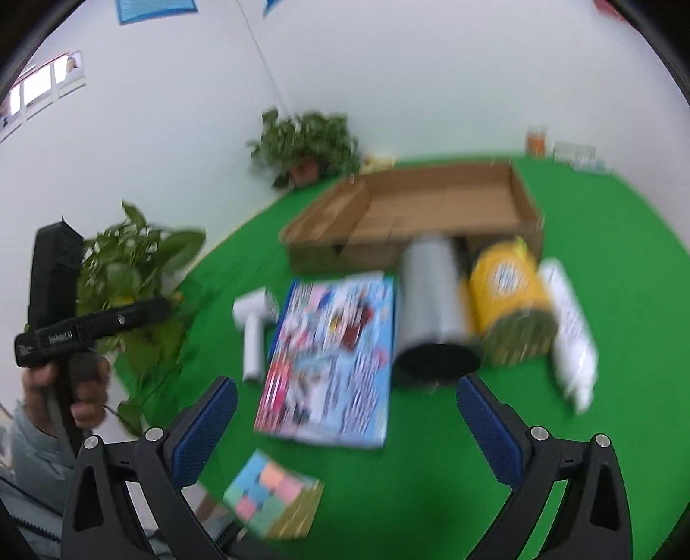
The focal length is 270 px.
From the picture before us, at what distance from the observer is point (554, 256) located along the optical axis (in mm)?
278

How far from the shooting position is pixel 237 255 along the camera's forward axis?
0.651m

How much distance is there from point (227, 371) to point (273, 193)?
1051 mm

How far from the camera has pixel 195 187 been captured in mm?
830

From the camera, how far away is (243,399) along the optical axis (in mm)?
276

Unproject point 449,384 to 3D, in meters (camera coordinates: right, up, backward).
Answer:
(0.094, -0.078, -0.221)

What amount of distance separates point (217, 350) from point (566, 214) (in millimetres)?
635

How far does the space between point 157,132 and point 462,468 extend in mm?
1164

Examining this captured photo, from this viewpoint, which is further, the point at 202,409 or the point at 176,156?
the point at 176,156

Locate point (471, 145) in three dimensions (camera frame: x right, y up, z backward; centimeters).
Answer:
(49.8, 61.2, -84.6)

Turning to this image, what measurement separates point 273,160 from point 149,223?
66.4 cm

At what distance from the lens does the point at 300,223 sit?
1.583ft

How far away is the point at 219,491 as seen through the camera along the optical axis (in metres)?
0.189

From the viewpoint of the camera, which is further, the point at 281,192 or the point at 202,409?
the point at 281,192

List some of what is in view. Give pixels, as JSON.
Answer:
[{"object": "cube", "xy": [276, 496]}, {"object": "picture box", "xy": [332, 357]}]

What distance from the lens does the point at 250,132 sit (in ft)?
3.208

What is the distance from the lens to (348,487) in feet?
0.584
